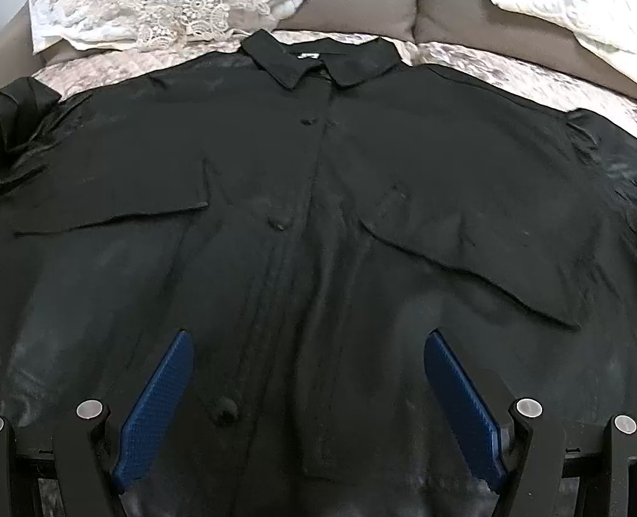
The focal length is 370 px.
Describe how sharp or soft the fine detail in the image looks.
The image looks somewhat soft, with fine detail smoothed over.

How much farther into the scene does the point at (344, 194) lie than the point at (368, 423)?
10.5 centimeters farther.

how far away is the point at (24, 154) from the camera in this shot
The camera is 29.2 centimeters from the point at (24, 154).

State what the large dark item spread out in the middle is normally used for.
It is a garment worn on the upper body.

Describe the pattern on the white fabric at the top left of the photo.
It has a lacy, openwork pattern.

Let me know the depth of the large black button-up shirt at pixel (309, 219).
It's 24.5 centimeters away.

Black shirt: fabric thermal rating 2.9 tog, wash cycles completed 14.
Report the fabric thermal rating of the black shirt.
2.9 tog

